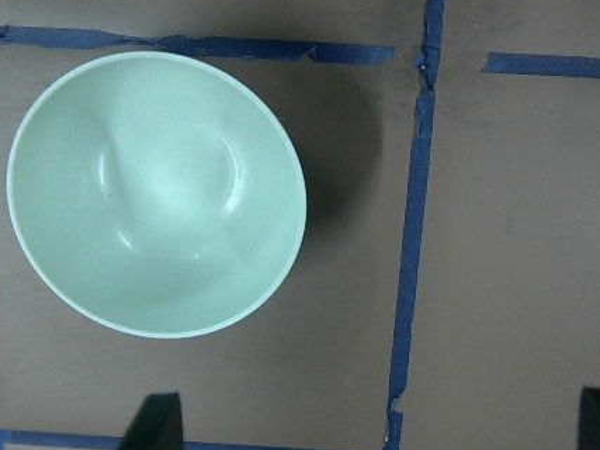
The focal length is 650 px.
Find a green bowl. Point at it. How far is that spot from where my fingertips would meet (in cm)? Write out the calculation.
Where the fingertips would meet: pixel (378, 411), depth ≈ 16.0 cm
Green bowl: pixel (159, 198), depth ≈ 34.6 cm
Forward = object depth − fingertip depth = 34.6 − 16.0 = 18.6 cm
Right of the fingertips ≈ -10.4 cm
Down from the fingertips ≈ -4.3 cm
Distance = √(forward² + right² + down²) = √(18.6² + (-10.4)² + (-4.3)²) = 21.7 cm
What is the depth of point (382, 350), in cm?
36.8
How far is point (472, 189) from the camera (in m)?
0.342
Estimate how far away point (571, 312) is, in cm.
35.9
